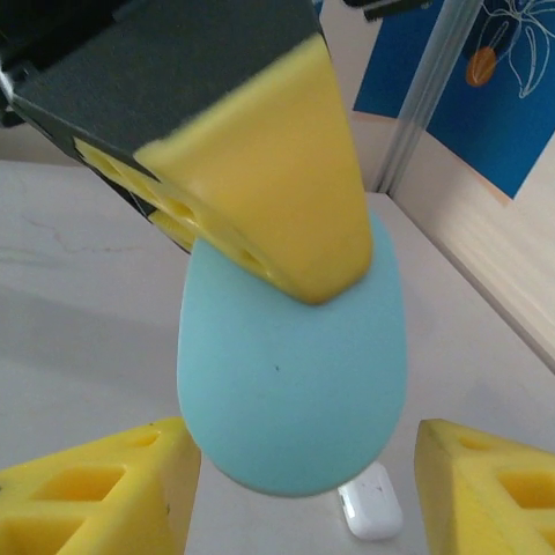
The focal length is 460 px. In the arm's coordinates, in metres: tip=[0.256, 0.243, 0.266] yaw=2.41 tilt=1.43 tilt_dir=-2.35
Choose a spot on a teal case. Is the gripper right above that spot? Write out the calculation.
Teal case: at (293, 387)
Spot straight below the gripper: (308, 439)
Offset right in the image ≈ -0.008 m
Offset up in the image ≈ -0.005 m (measured in the arm's xy plane; from this camera angle, the point appears above the landing spot)
Image right, in the arm's axes = (cos(yaw), sin(yaw)) = (cos(2.41), sin(2.41)) = (-0.744, 0.668)
Image up, in the arm's axes = (-sin(yaw), cos(yaw)) = (-0.668, -0.744)
Move = offset right × image right + offset up × image up = -0.008 × (-0.744, 0.668) + (-0.005) × (-0.668, -0.744) = (0.009, -0.002) m
New position = tip + move = (0.256, 0.243) + (0.009, -0.002) = (0.265, 0.241) m
Distance to move = √(0.009² + (-0.002)²) = 0.009 m
Lined up (within 0.02 m)? 0.009 < 0.02, so yes
